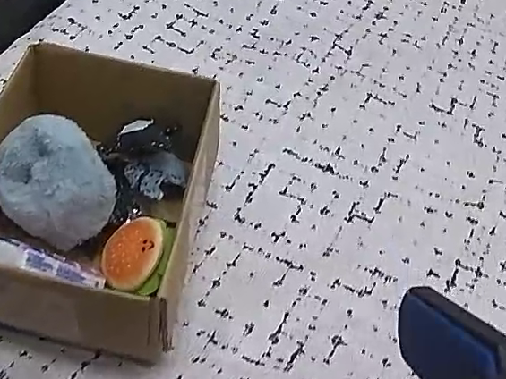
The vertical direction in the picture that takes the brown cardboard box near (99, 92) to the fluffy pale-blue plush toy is down.
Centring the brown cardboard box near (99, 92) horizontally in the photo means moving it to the right.
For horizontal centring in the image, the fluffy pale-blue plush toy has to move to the right.
